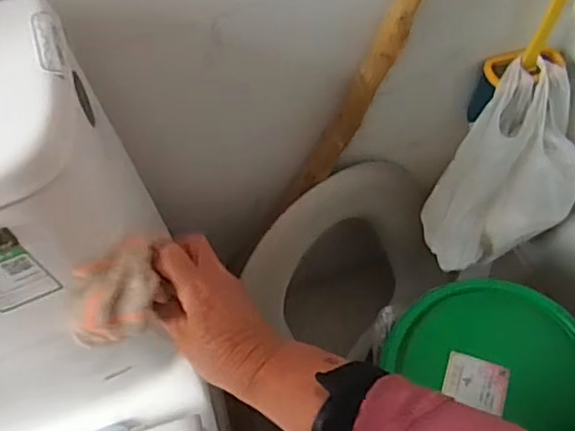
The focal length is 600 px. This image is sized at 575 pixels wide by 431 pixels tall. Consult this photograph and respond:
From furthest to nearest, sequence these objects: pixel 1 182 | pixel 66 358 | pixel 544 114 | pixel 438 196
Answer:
pixel 438 196 > pixel 544 114 > pixel 66 358 > pixel 1 182

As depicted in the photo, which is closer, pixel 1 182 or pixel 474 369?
pixel 1 182

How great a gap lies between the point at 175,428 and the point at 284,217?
0.910 feet

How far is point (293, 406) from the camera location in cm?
42.2

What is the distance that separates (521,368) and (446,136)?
0.997 ft

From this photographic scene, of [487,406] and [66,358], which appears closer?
[66,358]

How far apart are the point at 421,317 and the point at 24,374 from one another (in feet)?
1.416

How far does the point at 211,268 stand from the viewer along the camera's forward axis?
48.2 centimetres

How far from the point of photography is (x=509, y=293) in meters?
0.716

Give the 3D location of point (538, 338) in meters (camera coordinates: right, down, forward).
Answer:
(0.301, 0.146, 0.705)

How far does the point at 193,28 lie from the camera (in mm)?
512

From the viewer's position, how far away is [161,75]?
535mm

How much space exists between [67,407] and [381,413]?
0.357m

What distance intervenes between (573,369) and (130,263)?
20.88 inches

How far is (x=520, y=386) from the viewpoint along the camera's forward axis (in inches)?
27.69

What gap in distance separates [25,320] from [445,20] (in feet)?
1.813

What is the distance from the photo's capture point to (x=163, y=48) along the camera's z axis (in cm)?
51.5

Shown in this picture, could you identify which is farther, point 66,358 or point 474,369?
point 474,369

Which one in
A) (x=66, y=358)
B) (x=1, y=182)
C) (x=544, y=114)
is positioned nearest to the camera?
(x=1, y=182)

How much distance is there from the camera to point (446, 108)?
0.759 metres

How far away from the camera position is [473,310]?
2.363 ft

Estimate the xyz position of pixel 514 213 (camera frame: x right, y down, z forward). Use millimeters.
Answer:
(288, -3, 740)

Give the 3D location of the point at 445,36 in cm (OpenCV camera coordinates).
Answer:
(19.1, -21.6, 69.5)
